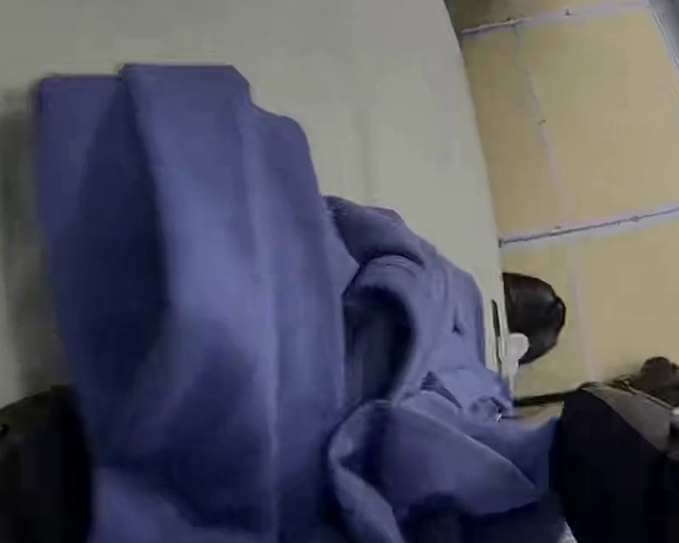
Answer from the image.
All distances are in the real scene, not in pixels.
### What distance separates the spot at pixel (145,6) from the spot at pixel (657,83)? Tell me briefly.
2.10 m or so.

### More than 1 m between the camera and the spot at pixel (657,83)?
yes

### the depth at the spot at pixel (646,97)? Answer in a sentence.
It's about 1.58 m away.

